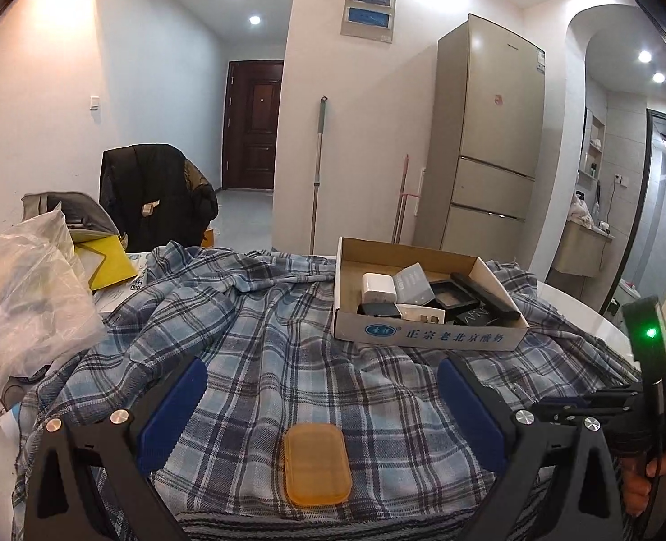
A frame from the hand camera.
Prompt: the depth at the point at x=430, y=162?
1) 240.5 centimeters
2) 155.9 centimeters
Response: 2)

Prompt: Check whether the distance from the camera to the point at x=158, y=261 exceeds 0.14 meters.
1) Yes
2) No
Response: 1)

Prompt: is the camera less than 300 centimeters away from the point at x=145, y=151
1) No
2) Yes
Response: 2)

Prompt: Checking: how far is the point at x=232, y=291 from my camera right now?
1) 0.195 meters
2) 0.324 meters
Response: 2)

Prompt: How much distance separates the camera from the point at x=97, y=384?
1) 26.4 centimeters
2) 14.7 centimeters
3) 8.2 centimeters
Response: 2)

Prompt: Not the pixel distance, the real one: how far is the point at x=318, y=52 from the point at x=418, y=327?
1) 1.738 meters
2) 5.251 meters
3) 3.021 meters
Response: 1)

